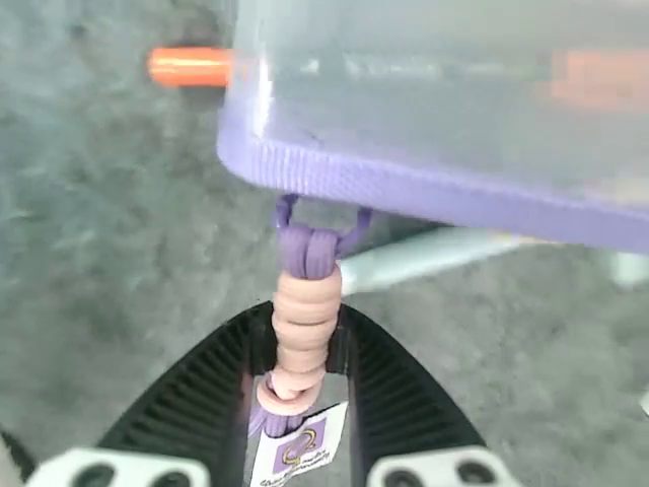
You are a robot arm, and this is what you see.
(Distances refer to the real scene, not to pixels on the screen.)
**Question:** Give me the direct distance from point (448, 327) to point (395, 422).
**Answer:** About 10.5 cm

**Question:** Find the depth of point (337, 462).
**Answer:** About 22.8 cm

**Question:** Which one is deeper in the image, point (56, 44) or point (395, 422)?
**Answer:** Point (56, 44)

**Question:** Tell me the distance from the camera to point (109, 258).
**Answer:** About 17.3 cm

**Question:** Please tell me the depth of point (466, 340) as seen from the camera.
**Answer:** About 18.9 cm

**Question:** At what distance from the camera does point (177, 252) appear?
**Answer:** About 17.0 cm

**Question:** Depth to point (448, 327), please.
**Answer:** About 18.6 cm

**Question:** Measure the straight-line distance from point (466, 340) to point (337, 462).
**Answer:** About 9.4 cm

